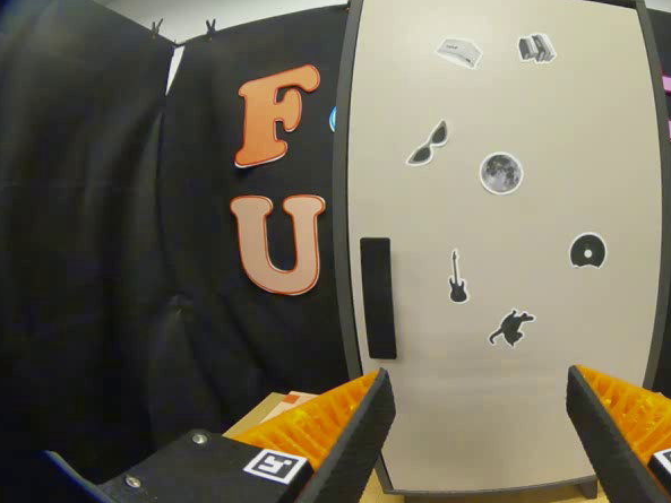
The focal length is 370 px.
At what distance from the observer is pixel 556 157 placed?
30.9 cm

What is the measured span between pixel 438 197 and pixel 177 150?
1.060 m

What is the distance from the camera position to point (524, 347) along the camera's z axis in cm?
34.5

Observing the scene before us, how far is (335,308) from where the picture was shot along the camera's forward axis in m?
0.953

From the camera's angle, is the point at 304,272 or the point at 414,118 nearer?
the point at 414,118

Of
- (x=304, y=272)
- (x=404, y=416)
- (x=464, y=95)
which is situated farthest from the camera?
(x=304, y=272)

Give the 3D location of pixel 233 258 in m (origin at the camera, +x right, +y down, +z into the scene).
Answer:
(-0.305, 0.027, 1.071)

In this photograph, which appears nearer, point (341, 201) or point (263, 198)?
point (341, 201)

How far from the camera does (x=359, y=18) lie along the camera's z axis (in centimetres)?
35.8

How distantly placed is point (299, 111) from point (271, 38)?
362mm

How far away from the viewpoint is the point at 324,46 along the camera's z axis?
3.117 ft

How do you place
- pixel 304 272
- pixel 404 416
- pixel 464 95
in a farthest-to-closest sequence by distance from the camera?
pixel 304 272 > pixel 404 416 > pixel 464 95

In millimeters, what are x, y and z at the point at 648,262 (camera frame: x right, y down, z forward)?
(326, 22, 291)

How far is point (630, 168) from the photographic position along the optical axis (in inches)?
11.19

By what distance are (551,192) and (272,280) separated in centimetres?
82.1

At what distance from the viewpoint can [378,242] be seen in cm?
35.4

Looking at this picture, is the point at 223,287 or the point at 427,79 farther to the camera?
the point at 223,287

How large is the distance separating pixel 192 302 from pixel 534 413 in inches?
40.13

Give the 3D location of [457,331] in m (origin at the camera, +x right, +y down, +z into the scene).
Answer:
(0.122, 0.098, 0.363)

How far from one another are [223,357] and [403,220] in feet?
3.128

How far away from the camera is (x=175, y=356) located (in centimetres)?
106.4

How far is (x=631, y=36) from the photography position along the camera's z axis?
0.840 feet

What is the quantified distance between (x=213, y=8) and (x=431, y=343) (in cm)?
161.8
